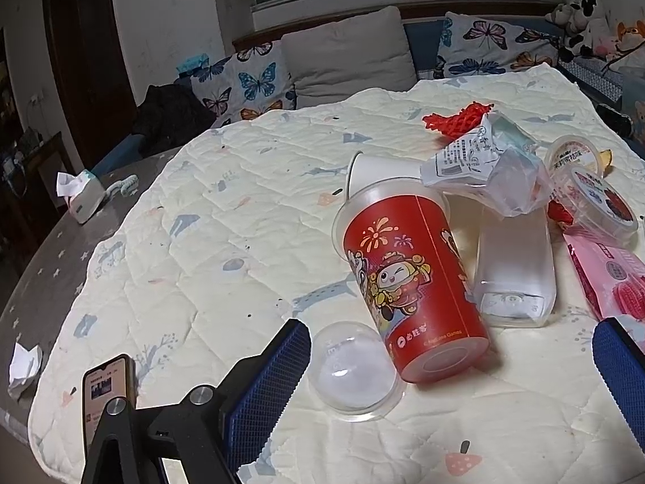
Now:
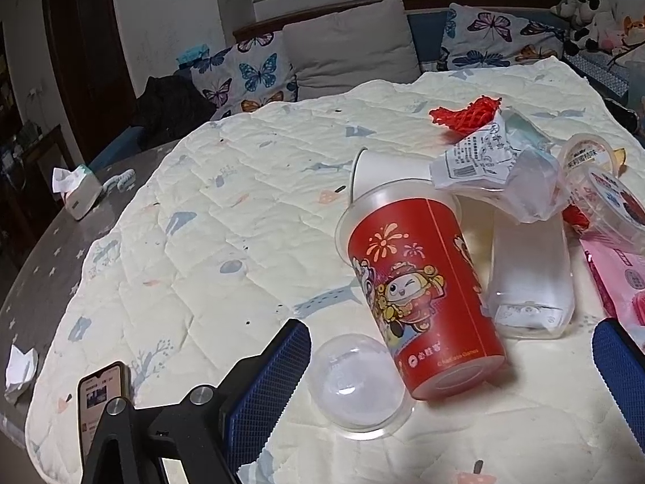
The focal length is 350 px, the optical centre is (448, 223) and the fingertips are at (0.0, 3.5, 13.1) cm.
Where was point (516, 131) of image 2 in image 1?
[502, 134]
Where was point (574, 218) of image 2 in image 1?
[559, 216]
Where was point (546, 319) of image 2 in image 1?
[529, 308]
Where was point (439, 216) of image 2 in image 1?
[427, 211]
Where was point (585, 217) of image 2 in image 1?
[569, 213]
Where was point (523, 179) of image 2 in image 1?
[505, 176]
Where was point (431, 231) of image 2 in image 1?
[420, 224]
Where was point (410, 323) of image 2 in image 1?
[399, 307]
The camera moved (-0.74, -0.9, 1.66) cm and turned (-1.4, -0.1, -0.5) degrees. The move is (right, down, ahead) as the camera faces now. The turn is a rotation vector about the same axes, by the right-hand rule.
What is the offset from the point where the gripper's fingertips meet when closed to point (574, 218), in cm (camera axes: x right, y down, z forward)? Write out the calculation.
Match in image 1: (559, 216)
Lens distortion: too large to triangulate
Estimated depth ≈ 27.7 cm
Right of the camera ≈ 10.4 cm
Down from the camera ≈ -0.4 cm
From the fingertips = (right, down, depth) - fingertips = (10.4, -0.4, 27.7) - (0.0, 3.5, 13.1) = (10.4, -3.9, 14.6) cm
Between the fingers? no
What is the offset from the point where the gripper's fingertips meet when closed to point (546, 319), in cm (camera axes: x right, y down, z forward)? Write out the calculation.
Match in image 1: (529, 308)
Lens distortion: too large to triangulate
Estimated depth ≈ 20.4 cm
Right of the camera ≈ 6.0 cm
Down from the camera ≈ 5.9 cm
From the fingertips = (right, down, depth) - fingertips = (6.0, 5.9, 20.4) - (0.0, 3.5, 13.1) = (6.0, 2.4, 7.3) cm
Between the fingers? no
